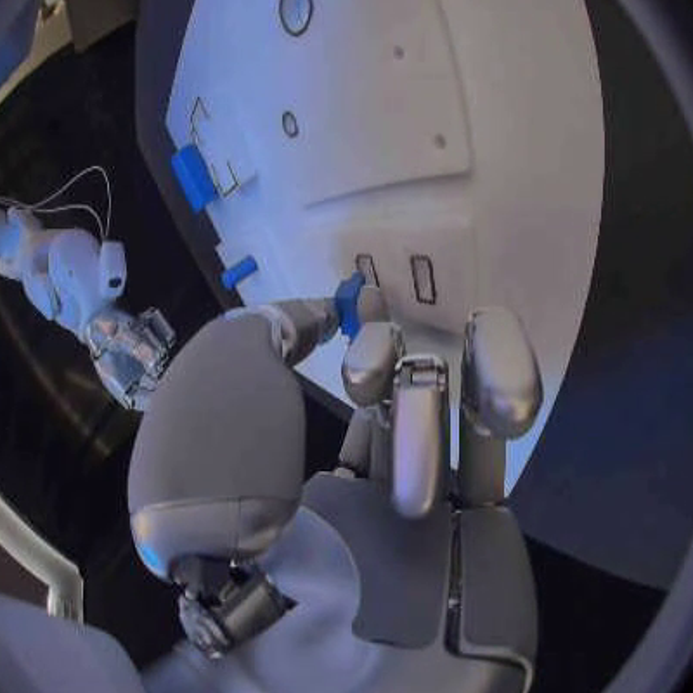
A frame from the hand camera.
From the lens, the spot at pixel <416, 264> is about 11.5 centimetres away.
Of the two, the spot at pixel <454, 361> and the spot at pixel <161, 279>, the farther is the spot at pixel <161, 279>.
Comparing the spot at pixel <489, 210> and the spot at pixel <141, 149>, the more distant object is the spot at pixel <141, 149>.
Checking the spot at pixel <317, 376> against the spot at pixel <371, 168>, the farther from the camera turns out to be the spot at pixel <317, 376>.
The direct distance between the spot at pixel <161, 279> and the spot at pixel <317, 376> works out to 55.6 centimetres.
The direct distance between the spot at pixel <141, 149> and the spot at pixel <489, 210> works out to 77.3 centimetres.
